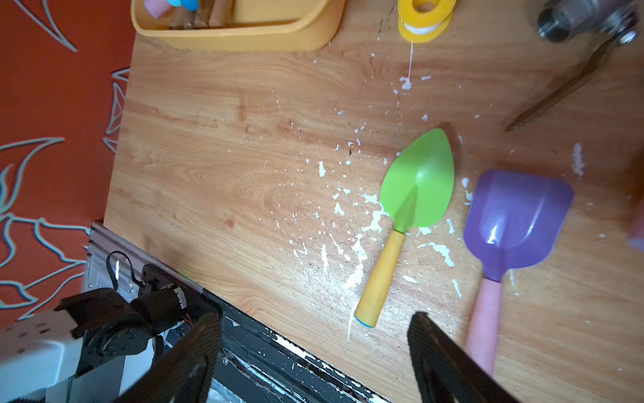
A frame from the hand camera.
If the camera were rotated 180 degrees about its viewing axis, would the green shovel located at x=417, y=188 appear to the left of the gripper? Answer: yes
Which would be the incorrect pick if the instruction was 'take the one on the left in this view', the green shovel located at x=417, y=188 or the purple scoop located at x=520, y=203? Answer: the purple scoop
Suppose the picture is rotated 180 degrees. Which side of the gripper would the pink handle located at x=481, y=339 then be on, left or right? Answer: left
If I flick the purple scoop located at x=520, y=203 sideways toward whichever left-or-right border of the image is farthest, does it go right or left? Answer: left
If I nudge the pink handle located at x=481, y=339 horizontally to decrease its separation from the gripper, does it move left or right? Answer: left
